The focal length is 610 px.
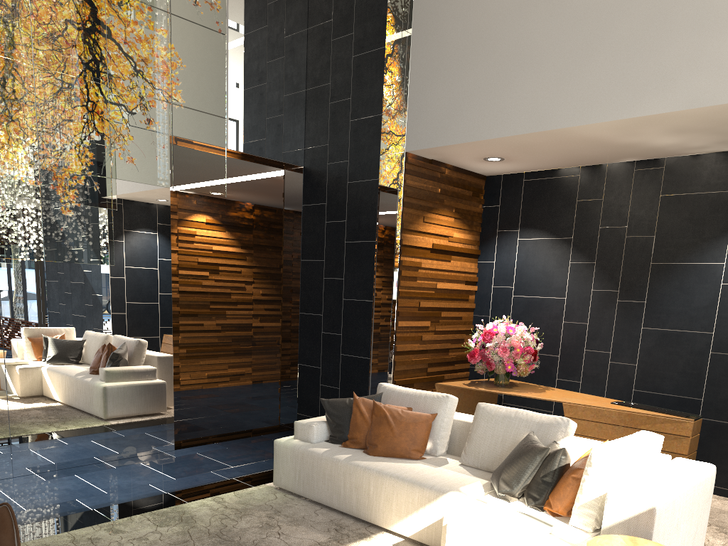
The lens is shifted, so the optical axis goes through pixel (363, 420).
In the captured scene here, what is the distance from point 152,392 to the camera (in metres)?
5.57

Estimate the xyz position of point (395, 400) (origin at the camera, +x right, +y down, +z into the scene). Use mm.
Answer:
(241, -150, 4671)

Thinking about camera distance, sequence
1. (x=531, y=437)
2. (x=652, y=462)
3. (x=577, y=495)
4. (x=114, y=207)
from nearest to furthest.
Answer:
(x=577, y=495)
(x=652, y=462)
(x=531, y=437)
(x=114, y=207)

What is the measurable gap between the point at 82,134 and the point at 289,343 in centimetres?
325

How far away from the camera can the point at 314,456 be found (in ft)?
14.6

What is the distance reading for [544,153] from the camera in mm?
5288

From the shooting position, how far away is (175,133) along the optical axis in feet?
14.3

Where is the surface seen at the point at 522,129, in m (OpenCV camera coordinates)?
(1.21, -2.23, 4.69)

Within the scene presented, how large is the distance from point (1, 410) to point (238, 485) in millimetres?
1875

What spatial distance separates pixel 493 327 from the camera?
5.61 metres

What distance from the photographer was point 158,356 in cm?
555

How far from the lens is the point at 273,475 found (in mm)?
5199

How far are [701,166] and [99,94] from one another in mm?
4592

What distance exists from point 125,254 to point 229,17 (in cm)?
236

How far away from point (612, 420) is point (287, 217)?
3.96m

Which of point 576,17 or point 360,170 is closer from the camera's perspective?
point 576,17

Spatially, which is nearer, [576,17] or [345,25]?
[576,17]

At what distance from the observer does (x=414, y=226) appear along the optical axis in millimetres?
5695

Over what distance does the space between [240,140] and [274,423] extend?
3.04 m

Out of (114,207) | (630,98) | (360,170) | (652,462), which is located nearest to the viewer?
(652,462)

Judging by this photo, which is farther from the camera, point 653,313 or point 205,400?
point 205,400

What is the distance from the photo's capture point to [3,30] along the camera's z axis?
3.51 m

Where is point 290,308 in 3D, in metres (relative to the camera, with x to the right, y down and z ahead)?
(-0.81, -1.23, 6.78)
